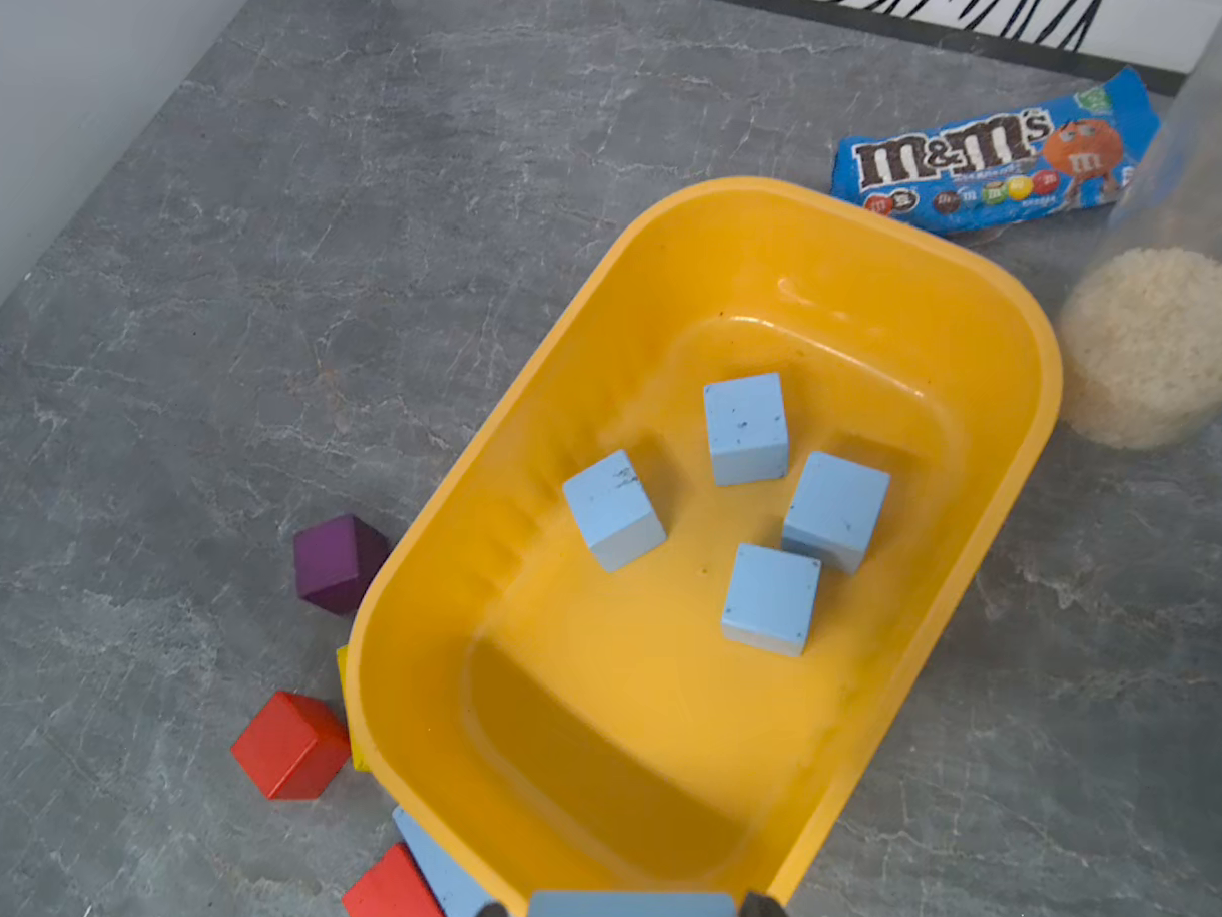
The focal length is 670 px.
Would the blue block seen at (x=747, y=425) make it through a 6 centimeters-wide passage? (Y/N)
Y

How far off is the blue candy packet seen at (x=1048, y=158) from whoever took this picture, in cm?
28.9

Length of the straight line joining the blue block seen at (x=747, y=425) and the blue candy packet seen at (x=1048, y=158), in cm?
17.9

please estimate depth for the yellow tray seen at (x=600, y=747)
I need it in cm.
26.4

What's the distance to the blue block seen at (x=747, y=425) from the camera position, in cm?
25.8

